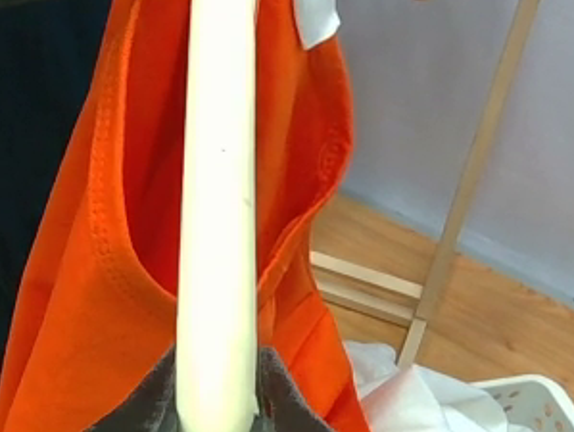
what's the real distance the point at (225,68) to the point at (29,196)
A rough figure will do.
Estimated: 0.35 meters.

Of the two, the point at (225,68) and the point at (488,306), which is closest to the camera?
The point at (225,68) is closer to the camera.

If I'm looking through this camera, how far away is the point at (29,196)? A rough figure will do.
0.45 meters, roughly.

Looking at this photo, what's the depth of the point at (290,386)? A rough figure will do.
Roughly 0.12 meters from the viewpoint.

